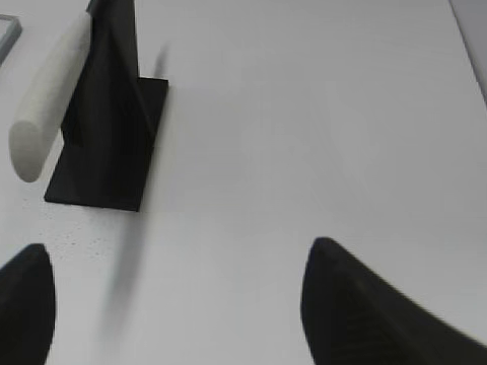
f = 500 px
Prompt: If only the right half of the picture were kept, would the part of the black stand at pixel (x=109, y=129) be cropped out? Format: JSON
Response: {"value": "yes"}

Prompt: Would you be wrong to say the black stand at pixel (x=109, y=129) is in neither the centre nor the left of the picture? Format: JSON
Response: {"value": "yes"}

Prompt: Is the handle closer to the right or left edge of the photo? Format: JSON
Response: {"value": "left"}

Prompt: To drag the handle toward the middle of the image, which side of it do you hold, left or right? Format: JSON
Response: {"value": "right"}

